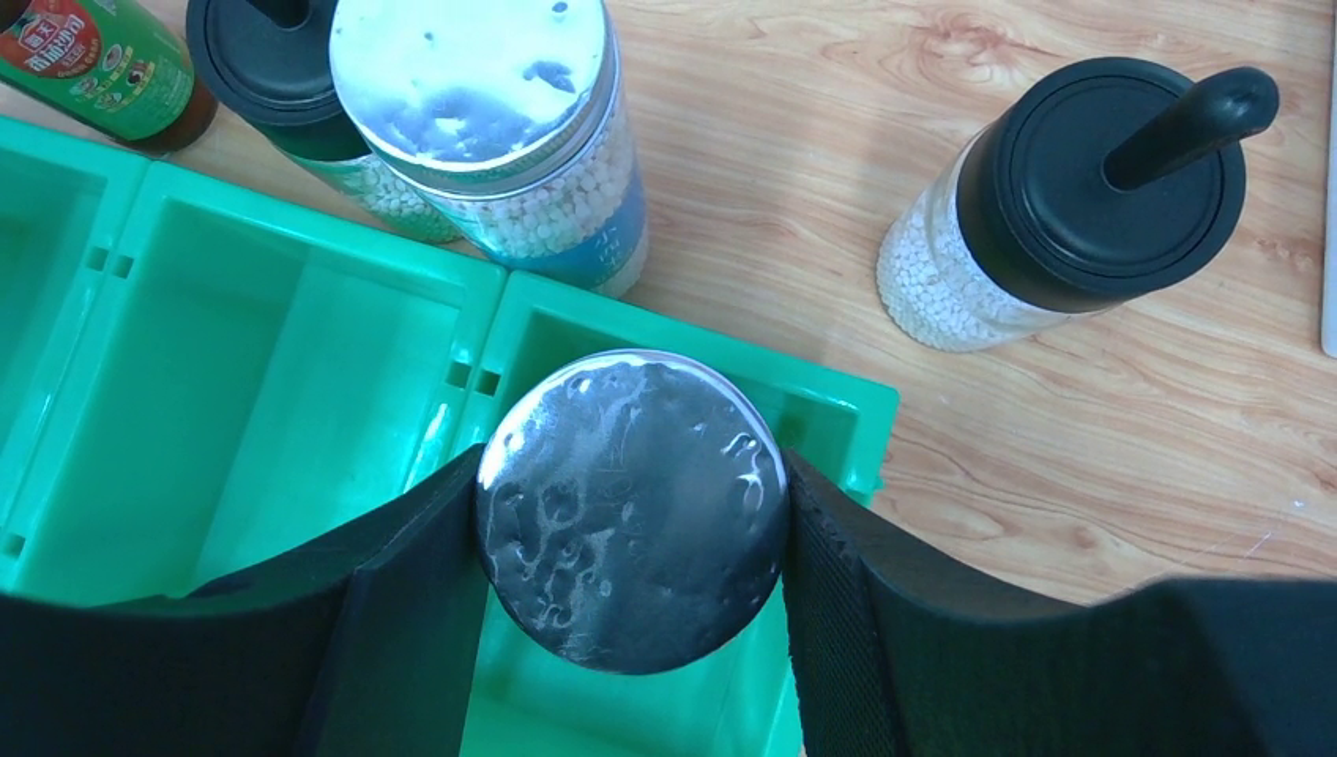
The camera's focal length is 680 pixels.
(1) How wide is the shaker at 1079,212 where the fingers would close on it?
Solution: 6.0 cm
